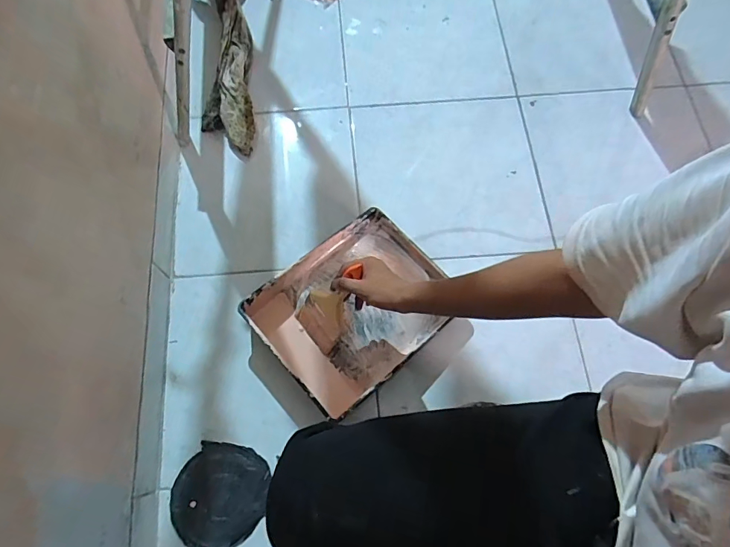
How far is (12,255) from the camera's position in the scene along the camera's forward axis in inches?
18.10

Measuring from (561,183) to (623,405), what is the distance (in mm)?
636

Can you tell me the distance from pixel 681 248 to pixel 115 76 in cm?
78.3

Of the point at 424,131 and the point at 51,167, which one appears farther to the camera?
the point at 424,131

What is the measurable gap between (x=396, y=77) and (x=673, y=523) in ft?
3.233

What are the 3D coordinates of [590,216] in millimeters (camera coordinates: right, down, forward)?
(199, -50, 407)

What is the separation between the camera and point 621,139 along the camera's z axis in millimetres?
1016

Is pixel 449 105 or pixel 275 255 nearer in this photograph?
pixel 275 255

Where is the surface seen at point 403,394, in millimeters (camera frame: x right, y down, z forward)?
(69, 225, 818)

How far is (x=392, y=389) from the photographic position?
81.9 centimetres

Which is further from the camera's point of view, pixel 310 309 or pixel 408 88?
pixel 408 88

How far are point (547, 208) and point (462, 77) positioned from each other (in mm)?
374

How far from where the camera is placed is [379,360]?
32.30 inches

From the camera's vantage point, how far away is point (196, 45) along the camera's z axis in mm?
1042

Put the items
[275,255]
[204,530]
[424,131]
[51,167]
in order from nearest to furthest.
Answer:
[51,167] < [204,530] < [275,255] < [424,131]

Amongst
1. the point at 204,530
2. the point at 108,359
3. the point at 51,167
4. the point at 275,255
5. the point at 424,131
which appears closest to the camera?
the point at 51,167

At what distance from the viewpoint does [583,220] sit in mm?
409

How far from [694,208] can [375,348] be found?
589 millimetres

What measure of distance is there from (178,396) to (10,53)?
1.901 ft

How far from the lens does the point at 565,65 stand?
1087mm

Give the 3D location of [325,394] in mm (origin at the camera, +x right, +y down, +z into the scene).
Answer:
(-76, 228, 823)

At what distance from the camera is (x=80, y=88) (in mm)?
600

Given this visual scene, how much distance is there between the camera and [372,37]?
110.3 cm
